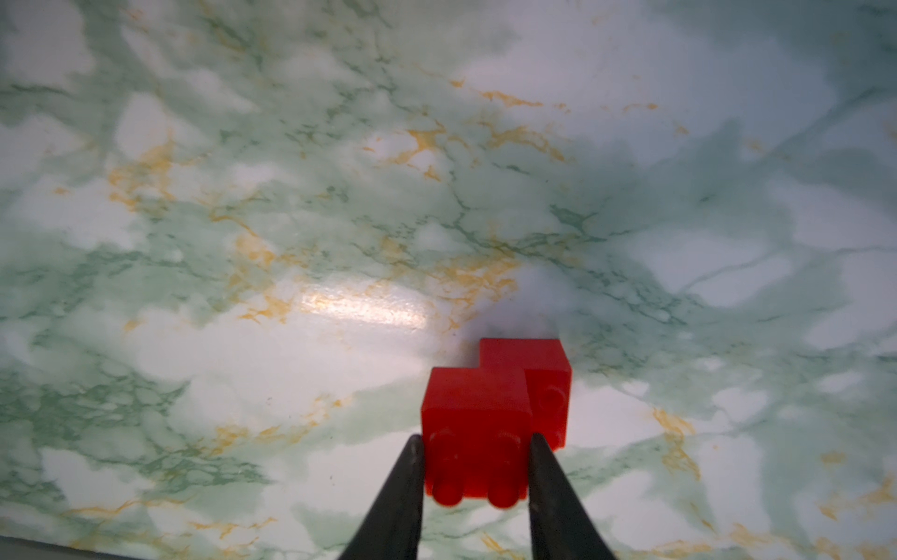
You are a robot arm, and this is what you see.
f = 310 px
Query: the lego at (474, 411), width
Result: 0.029 m
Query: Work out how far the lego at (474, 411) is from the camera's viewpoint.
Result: 0.083 m
